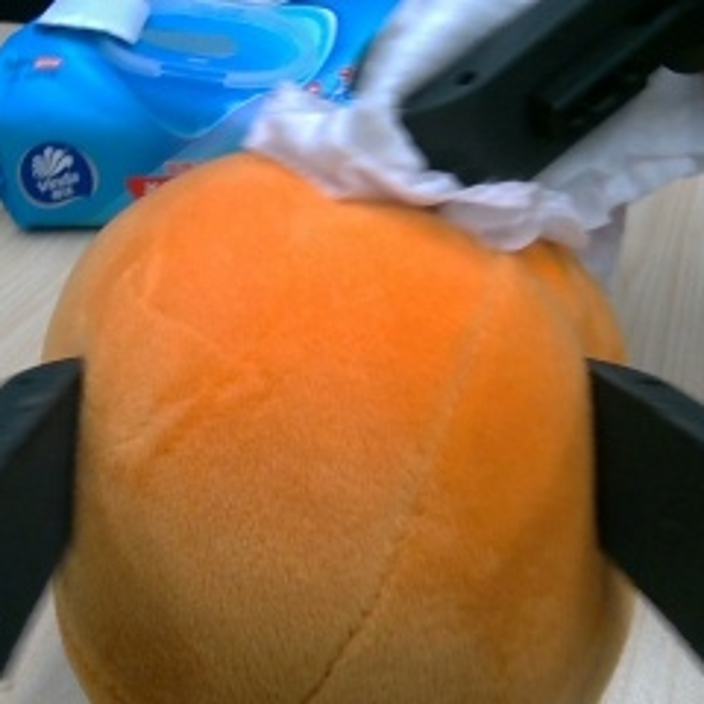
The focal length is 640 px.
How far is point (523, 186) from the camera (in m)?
0.101
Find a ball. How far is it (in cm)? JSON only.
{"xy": [324, 441], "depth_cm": 7.3}
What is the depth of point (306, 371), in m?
0.076
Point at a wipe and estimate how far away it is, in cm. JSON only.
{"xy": [382, 156], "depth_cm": 9.6}
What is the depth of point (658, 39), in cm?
9.2
